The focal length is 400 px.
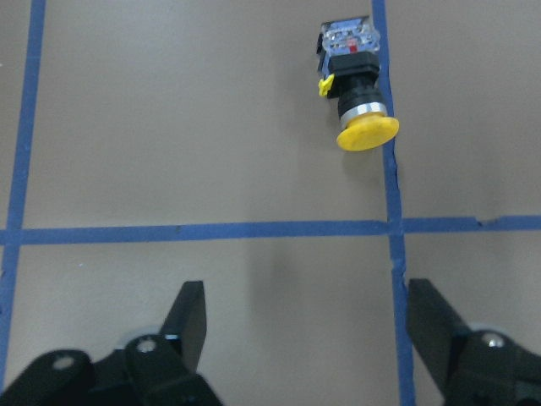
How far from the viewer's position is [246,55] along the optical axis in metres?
0.275

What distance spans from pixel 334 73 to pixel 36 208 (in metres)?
0.203

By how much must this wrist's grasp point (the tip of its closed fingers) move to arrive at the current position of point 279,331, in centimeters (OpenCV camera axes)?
(-1.0, 3.9, 7.9)

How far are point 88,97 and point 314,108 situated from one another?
152 mm

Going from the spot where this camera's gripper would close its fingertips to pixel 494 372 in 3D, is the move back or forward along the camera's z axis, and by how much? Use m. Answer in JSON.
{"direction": "back", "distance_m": 0.068}

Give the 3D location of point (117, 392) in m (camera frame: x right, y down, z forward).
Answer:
(-0.038, 0.045, 0.094)

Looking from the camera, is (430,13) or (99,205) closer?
(99,205)

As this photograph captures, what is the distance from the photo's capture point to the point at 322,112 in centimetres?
27.0

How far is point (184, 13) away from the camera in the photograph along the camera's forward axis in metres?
0.279

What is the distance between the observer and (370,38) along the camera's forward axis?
0.819 feet

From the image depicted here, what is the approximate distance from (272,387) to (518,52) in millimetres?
288

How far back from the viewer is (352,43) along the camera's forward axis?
0.248m

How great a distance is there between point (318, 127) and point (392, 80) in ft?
0.211

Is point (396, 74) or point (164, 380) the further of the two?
point (396, 74)

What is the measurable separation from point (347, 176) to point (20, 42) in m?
0.240

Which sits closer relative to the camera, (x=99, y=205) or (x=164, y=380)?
(x=164, y=380)

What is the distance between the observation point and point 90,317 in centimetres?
23.5

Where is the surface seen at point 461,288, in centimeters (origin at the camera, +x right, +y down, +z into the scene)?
(11.6, 5.5, 24.9)

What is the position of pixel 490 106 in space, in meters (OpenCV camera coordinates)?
(0.150, -0.067, 0.277)

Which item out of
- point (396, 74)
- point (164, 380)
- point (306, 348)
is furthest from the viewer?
point (396, 74)

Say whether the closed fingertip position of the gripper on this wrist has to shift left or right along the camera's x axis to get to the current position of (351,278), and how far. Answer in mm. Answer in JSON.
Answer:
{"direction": "right", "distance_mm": 35}

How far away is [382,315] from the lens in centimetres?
24.3

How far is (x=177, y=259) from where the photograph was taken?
244 millimetres

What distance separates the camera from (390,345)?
0.240m

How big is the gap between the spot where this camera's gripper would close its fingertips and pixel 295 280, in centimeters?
8.7

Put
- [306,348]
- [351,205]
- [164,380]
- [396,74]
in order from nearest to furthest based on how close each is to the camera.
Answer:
[164,380], [306,348], [351,205], [396,74]

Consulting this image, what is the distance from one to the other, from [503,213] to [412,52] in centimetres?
12.8
